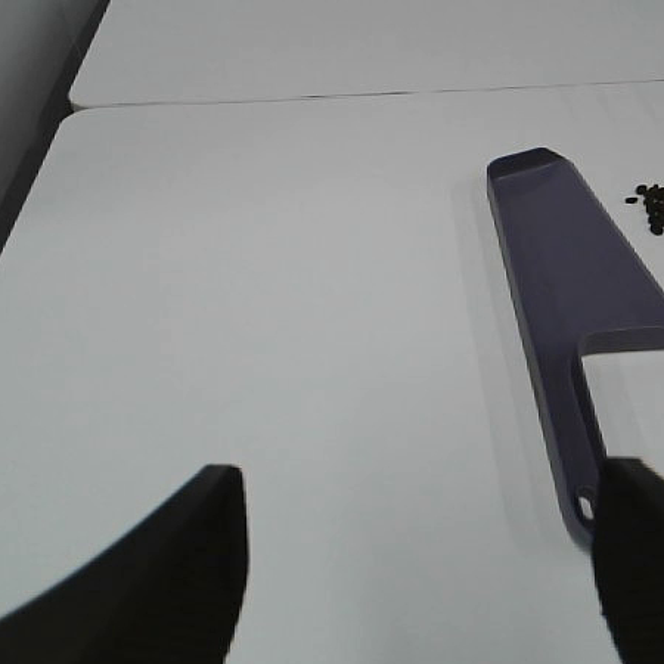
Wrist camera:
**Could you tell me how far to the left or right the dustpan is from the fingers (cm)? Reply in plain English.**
Best guess: 12.1 cm right.

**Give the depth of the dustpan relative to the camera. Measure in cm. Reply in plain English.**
Its depth is about 51.1 cm.

